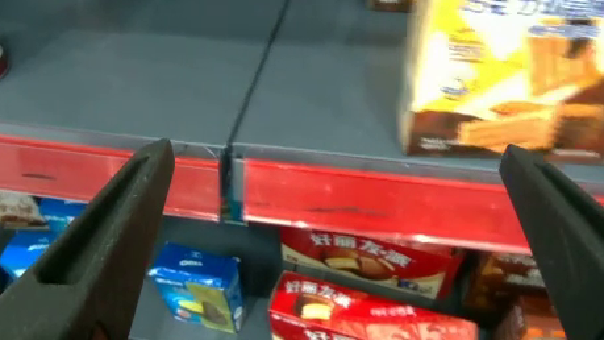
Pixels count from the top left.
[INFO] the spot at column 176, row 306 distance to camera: 0.607 m
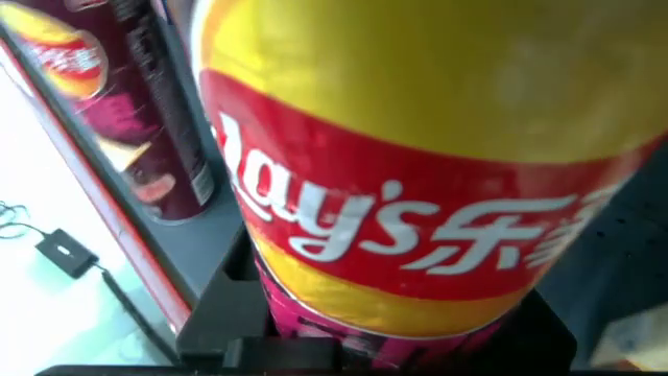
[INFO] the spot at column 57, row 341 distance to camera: 1.118 m
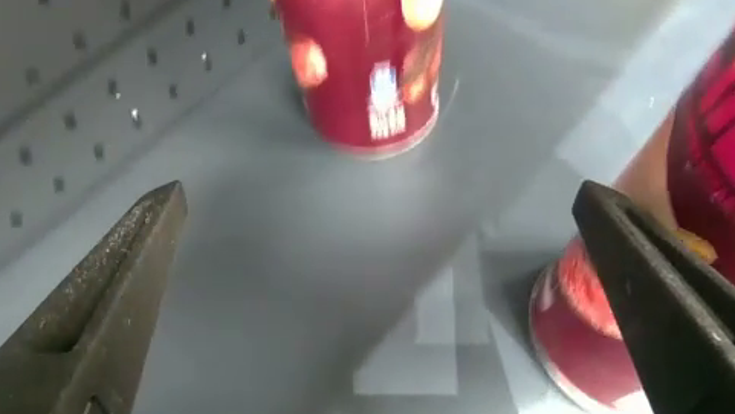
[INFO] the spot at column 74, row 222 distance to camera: 0.232 m
